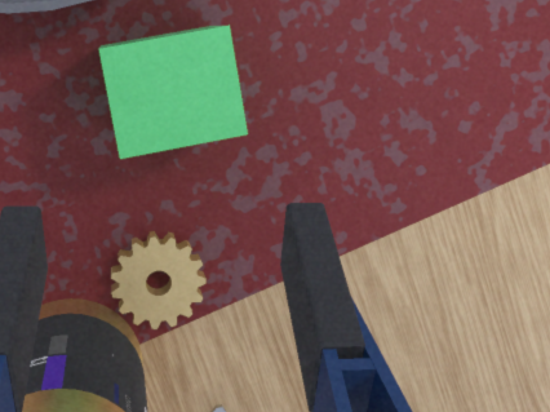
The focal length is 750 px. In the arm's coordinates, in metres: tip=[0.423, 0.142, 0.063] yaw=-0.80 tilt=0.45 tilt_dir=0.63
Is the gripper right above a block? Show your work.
Block: at (173, 91)
Going straight down, the gripper lands at: (140, 144)
Offset right in the image ≈ 0.009 m
Offset up in the image ≈ 0.023 m
Image right, in the arm's axes = (cos(yaw), sin(yaw)) = (cos(-0.80), sin(-0.80)) = (0.697, -0.717)
Image up, in the arm's axes = (-sin(yaw), cos(yaw)) = (0.717, 0.697)
Move = offset right × image right + offset up × image up = 0.009 × (0.697, -0.717) + 0.023 × (0.717, 0.697) = (0.023, 0.010) m
Goal = tip + move = (0.423, 0.142) + (0.023, 0.010) = (0.446, 0.152) m
Distance to move = √(0.023² + 0.010²) = 0.025 m
Lined up (within 0.02 m)? 0.025 ≥ 0.02, so no
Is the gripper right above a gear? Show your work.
Gear: at (163, 297)
Going straight down, the gripper lands at: (140, 144)
Offset right in the image ≈ 0.008 m
Offset up in the image ≈ -0.055 m
Image right, in the arm's axes = (cos(yaw), sin(yaw)) = (cos(-0.80), sin(-0.80)) = (0.697, -0.717)
Image up, in the arm's axes = (-sin(yaw), cos(yaw)) = (0.717, 0.697)
Move = offset right × image right + offset up × image up = 0.008 × (0.697, -0.717) + (-0.055) × (0.717, 0.697) = (-0.034, -0.044) m
Goal = tip + move = (0.423, 0.142) + (-0.034, -0.044) = (0.389, 0.098) m
Distance to move = √((-0.034)² + (-0.044)²) = 0.056 m
Lined up (within 0.02 m)? 0.056 ≥ 0.02, so no
